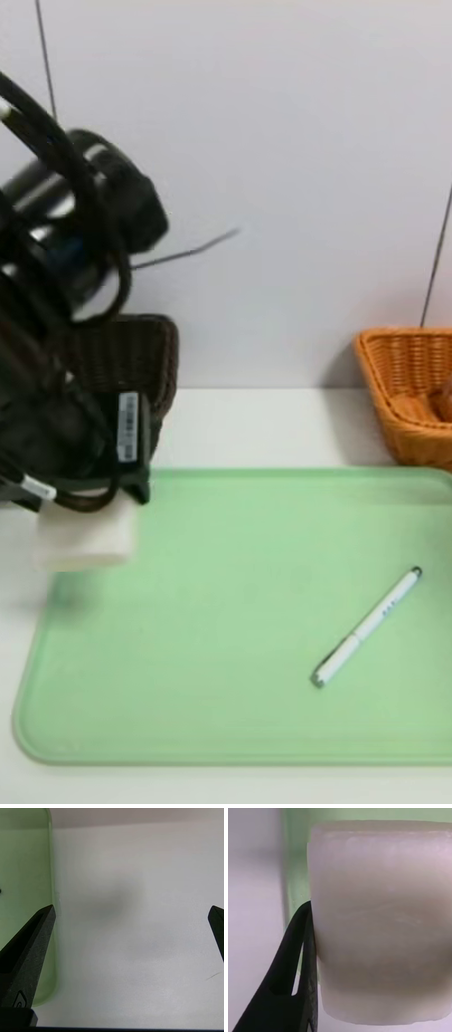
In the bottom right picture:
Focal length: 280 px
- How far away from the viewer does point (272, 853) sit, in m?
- 0.24 m.
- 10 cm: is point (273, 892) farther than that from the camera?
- Yes.
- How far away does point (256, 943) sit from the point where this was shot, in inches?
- 10 in.
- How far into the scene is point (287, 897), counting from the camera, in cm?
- 25 cm.
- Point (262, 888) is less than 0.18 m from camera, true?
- No.
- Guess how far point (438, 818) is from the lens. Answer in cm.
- 24 cm.
